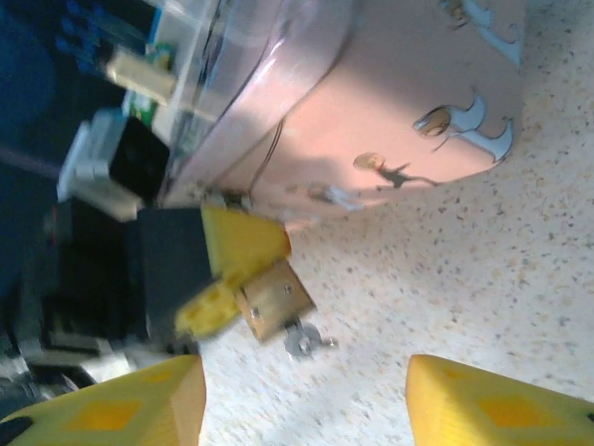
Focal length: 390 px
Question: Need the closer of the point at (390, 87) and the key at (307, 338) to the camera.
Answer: The point at (390, 87)

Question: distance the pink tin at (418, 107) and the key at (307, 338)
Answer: 10.1 cm

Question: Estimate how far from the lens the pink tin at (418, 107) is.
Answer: 11.9 cm

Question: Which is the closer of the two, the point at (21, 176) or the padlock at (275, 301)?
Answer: The padlock at (275, 301)

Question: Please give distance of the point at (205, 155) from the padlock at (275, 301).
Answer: 6.9 cm

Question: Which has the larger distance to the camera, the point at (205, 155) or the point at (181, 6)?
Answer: The point at (181, 6)

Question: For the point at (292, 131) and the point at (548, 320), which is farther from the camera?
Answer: The point at (548, 320)

